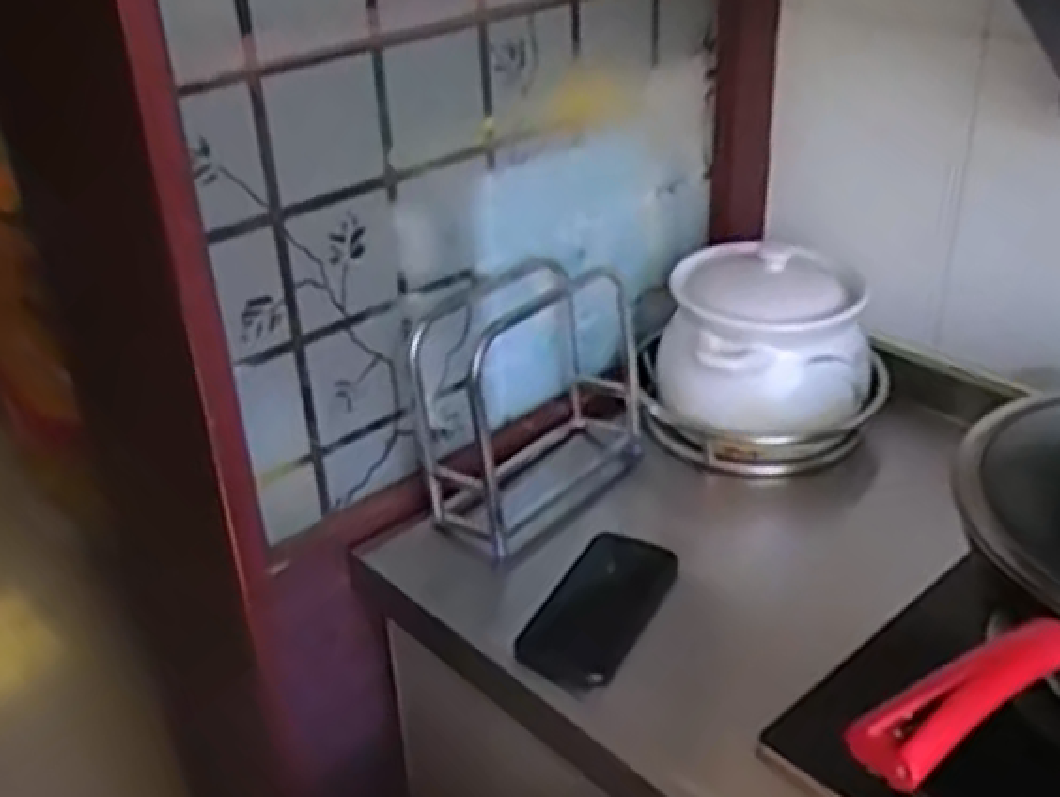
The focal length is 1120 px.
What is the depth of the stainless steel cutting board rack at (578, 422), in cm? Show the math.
Endpoints: (502, 271), (502, 559)
Physical span ~ 27.2 cm
Span in pixels = 559 - 271 = 288 px
Distance = focal length * physical span / span in pixels = 1120 * 27.2 / 288 = 105.8 cm
